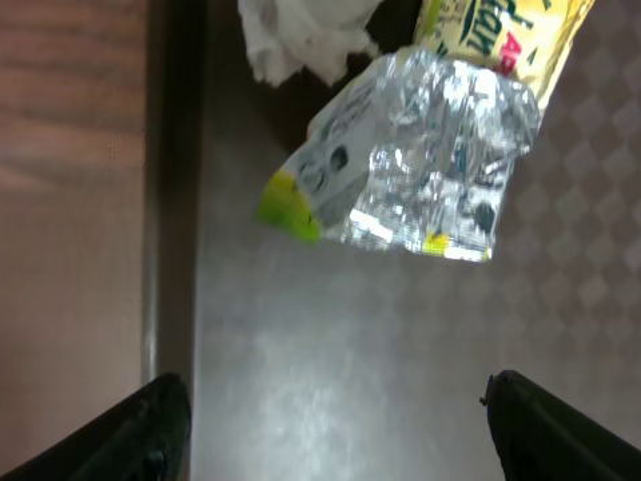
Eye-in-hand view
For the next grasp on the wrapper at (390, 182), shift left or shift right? right
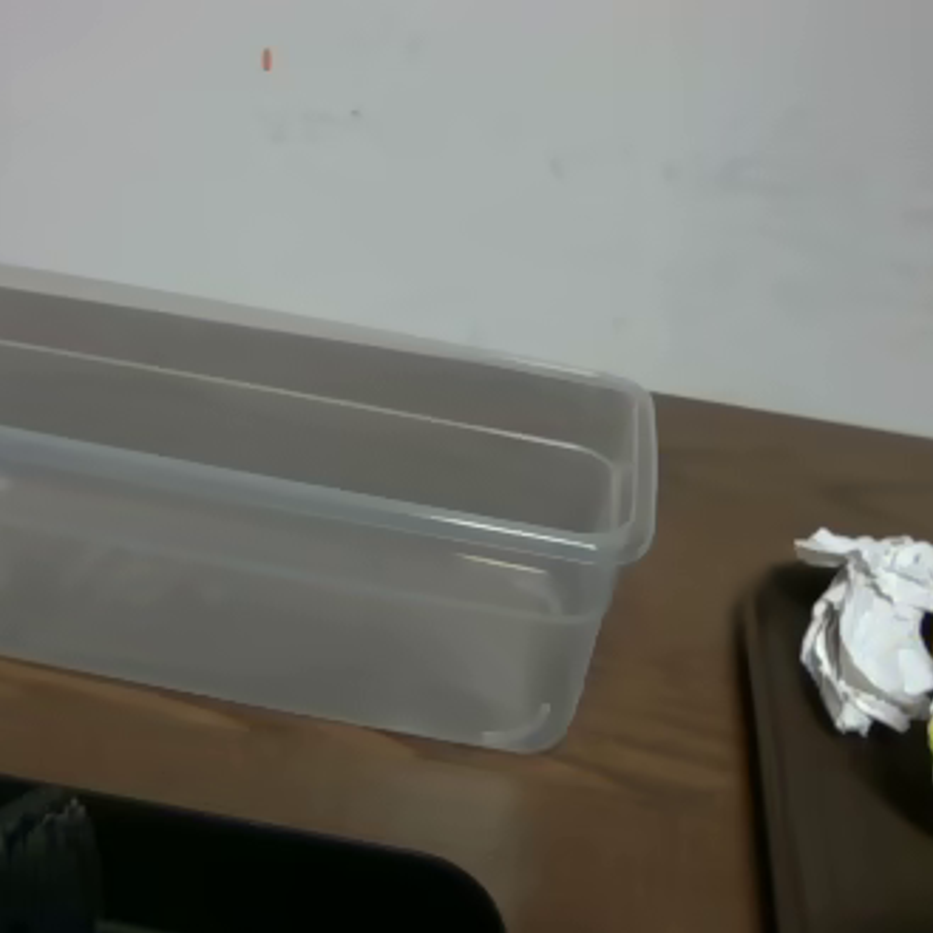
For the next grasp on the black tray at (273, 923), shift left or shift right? left
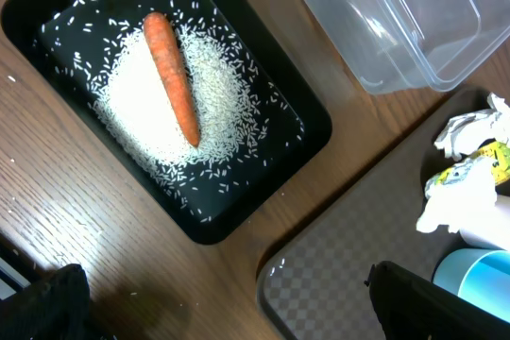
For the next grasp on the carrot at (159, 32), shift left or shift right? left
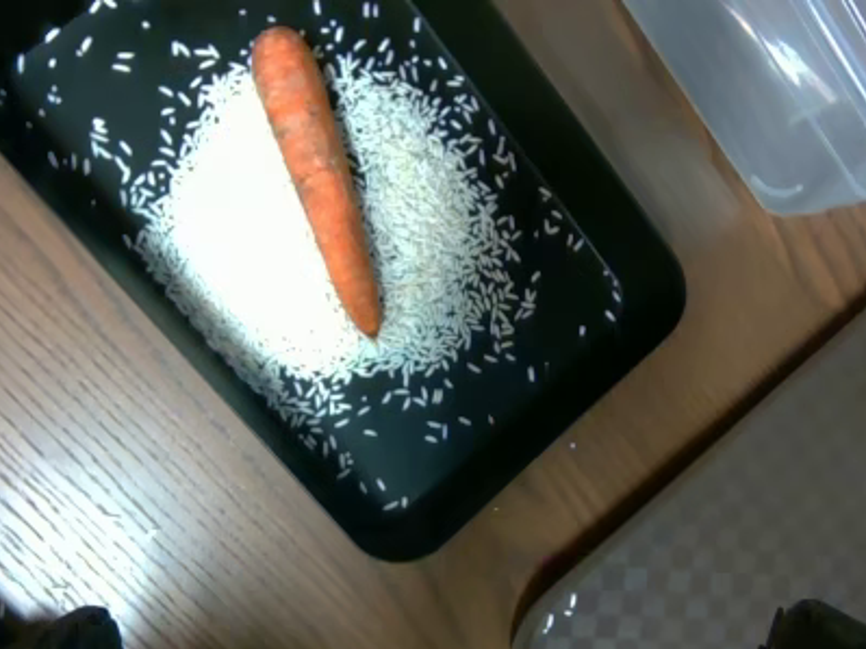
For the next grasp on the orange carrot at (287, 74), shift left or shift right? left
